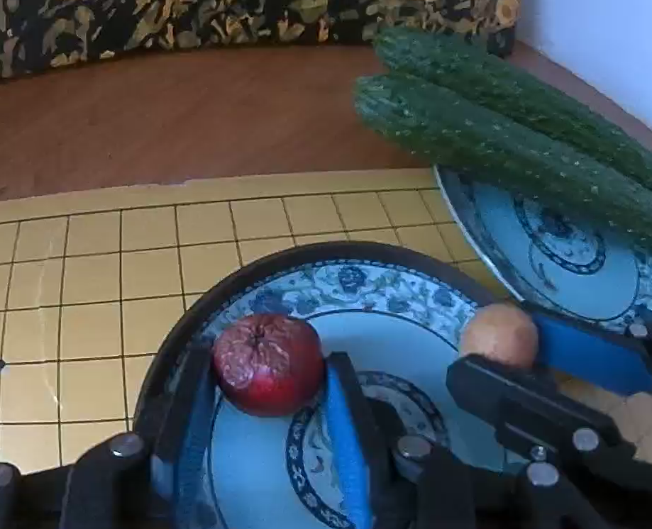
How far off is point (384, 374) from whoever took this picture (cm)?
approximately 14.9 centimetres
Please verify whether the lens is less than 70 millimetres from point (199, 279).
no
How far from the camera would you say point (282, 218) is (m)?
approximately 0.183 metres
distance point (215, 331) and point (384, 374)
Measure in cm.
approximately 6.0 centimetres
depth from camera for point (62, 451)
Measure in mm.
approximately 110 millimetres
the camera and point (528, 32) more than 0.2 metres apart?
yes
